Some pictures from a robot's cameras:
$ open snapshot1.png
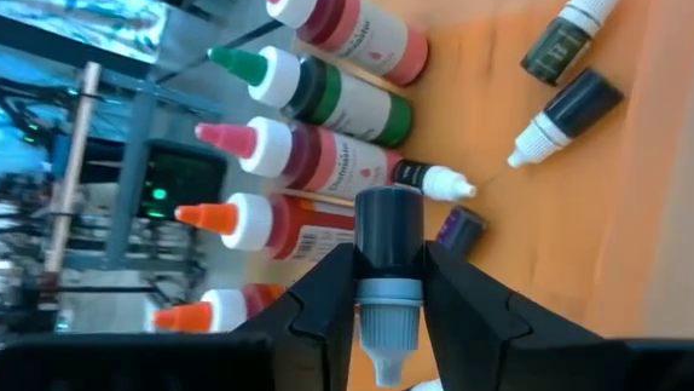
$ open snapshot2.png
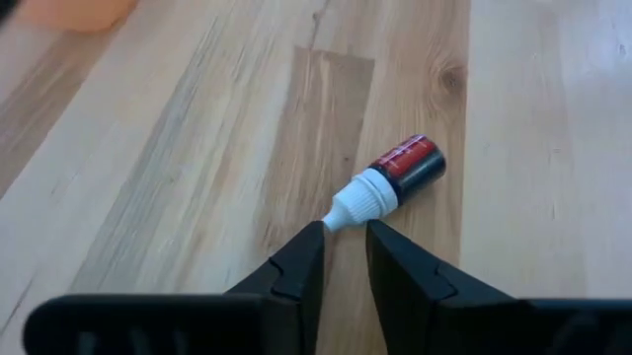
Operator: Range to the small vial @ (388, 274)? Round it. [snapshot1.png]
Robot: about 0.09 m
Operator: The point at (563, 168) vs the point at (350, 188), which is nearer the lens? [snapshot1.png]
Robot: the point at (563, 168)
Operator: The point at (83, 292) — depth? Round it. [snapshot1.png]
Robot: about 2.66 m
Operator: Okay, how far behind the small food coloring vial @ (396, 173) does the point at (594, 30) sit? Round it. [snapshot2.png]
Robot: about 0.06 m
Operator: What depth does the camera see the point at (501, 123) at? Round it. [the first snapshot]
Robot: about 0.19 m
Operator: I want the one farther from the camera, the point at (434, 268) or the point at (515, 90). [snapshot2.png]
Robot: the point at (515, 90)
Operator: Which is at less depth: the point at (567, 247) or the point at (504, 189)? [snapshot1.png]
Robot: the point at (567, 247)
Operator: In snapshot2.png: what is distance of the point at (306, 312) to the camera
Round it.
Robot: about 0.06 m
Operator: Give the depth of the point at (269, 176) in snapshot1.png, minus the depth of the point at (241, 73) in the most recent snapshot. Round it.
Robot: 0.04 m
